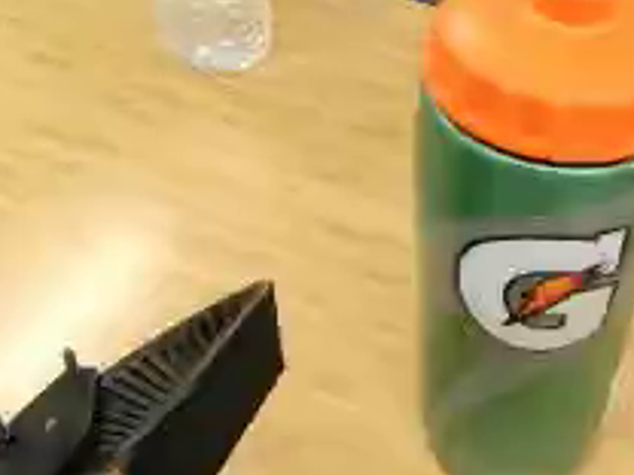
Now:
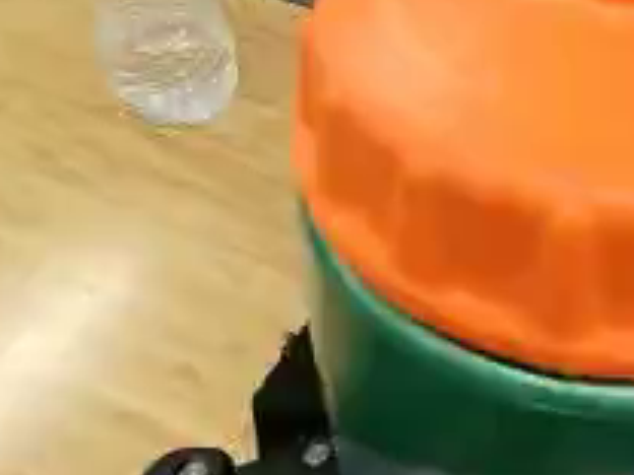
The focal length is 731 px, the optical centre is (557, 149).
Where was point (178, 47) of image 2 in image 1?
[224, 3]
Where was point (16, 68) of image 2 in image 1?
[77, 31]
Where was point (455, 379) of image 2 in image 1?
moved
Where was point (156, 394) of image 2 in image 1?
[237, 274]
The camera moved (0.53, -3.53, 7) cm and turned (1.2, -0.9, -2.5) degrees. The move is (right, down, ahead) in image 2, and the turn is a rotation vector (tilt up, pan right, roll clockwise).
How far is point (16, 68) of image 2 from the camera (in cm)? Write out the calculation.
Match in image 1: (77, 31)
Lens distortion: small
Without the rotation = (77, 31) rotated by (-1.2, 0.9, 2.5) degrees = (100, 27)
Disparity in x = 100 - 16 = 84 px
Pixels from centre = 100 - 557 = -457 px
Depth = (focal length * move right - pixels from centre * move ahead) / disparity = (731 * 0.53 - (-457) * 7) / 84 = (387.43 - (-3199)) / 84 = 3586.43 / 84 = 42.7 cm
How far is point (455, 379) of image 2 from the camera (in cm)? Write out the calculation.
Match in image 1: it moved, so can't triangulate
Depth ~ 6.2 cm
